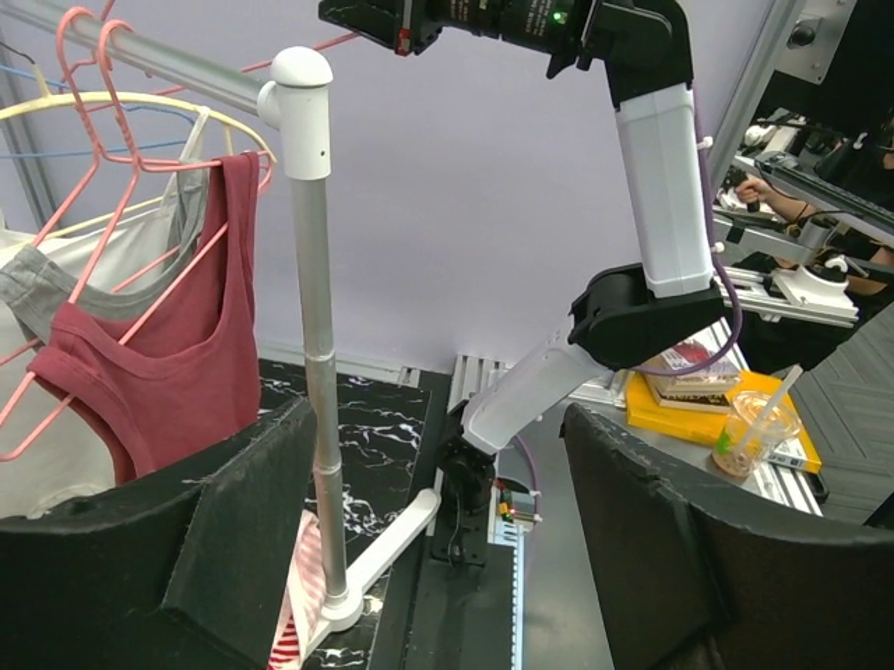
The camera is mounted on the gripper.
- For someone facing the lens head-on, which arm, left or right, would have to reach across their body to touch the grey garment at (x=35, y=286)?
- Left.
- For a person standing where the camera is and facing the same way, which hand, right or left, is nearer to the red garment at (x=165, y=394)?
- Left.
